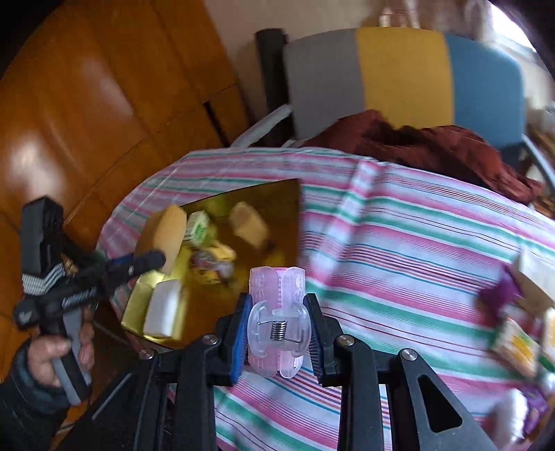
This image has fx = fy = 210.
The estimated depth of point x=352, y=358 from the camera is 0.07 m.
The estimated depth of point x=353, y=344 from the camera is 0.07 m.
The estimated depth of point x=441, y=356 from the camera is 0.16 m.
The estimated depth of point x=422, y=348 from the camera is 0.18 m.
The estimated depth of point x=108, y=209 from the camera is 0.77 m.
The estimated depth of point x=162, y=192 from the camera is 0.64 m.
